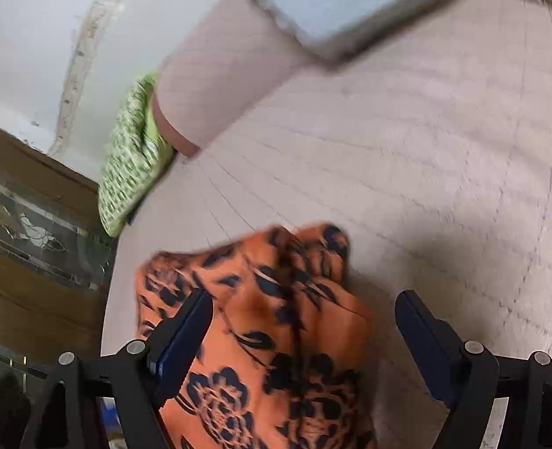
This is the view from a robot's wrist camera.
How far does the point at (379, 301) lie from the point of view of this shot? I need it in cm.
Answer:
18.7 centimeters
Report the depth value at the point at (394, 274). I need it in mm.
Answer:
187 millimeters
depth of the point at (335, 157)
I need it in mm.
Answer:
288 millimeters
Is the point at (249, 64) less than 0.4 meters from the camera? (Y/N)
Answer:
N
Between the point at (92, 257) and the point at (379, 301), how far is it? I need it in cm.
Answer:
141.2 centimeters
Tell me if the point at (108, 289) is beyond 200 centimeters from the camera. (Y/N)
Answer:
N
